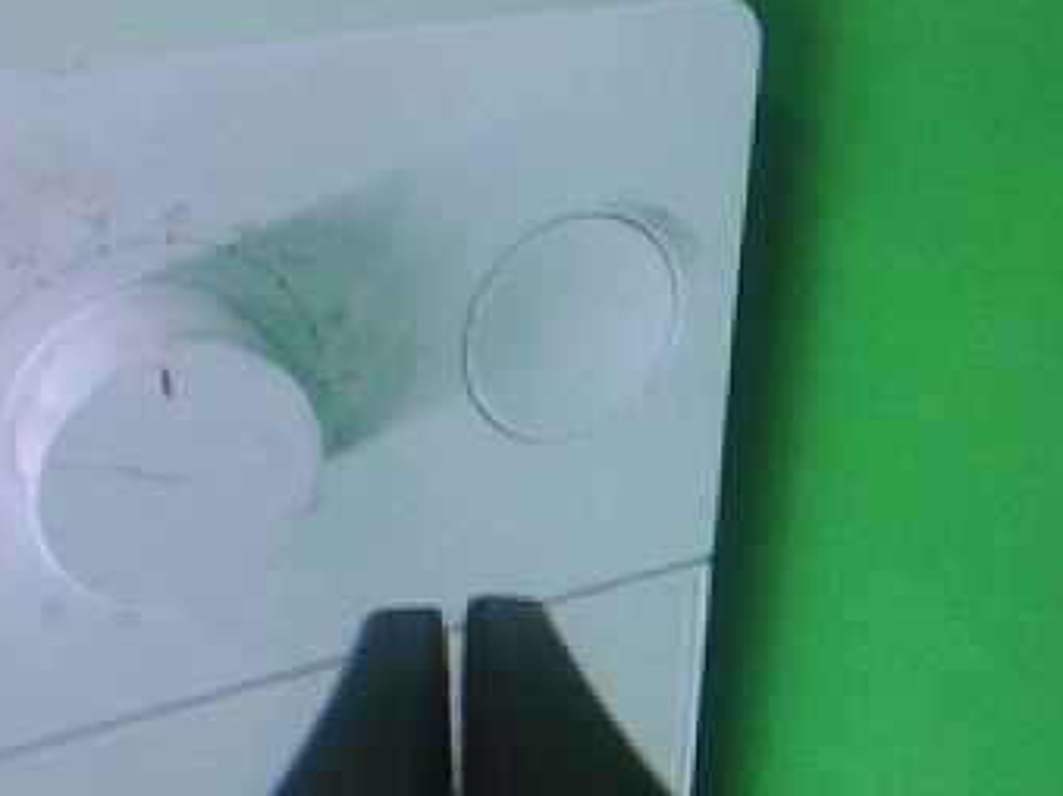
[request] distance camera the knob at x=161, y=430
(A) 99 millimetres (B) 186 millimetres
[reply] (B)
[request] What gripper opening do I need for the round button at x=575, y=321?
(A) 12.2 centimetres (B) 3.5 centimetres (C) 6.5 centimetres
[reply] (B)
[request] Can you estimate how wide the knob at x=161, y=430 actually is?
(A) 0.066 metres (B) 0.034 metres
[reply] (B)
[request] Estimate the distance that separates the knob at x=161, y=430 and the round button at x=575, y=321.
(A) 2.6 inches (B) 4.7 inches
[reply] (A)
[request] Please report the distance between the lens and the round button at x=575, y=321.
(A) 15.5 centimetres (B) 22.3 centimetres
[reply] (B)
